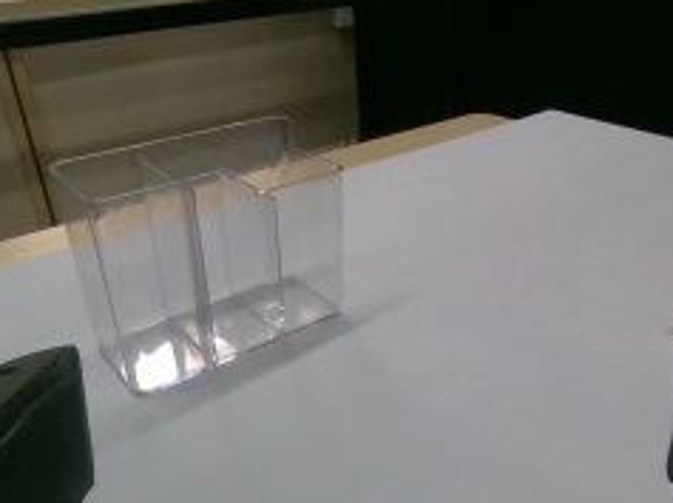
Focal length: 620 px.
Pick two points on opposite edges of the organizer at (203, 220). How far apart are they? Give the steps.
Real size ~ 11.4 cm
Edges: (185, 135), (245, 351)
Size in the image = sqrt((245 - 185)**2 + (351 - 135)**2) = 224 px
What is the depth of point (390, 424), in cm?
27.8
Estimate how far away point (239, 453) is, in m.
0.266
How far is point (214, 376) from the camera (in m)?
0.312
